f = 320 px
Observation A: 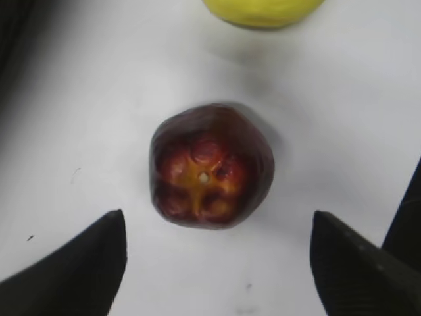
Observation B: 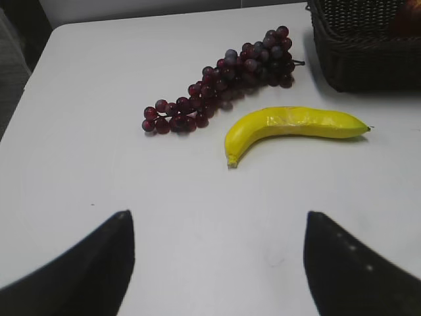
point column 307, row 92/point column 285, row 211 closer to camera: point column 285, row 211
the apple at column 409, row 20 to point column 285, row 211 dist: 35.2 centimetres
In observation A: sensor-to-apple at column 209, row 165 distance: 14.0 centimetres
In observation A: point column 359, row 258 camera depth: 8.6 centimetres
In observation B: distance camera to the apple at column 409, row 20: 47.9 centimetres
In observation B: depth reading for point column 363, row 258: 8.5 centimetres
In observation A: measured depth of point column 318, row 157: 22.1 centimetres
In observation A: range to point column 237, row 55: 21.6 centimetres
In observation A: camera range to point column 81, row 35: 21.2 centimetres
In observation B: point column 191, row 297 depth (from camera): 31.1 centimetres
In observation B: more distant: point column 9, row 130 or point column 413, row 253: point column 9, row 130
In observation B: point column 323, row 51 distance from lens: 44.3 centimetres
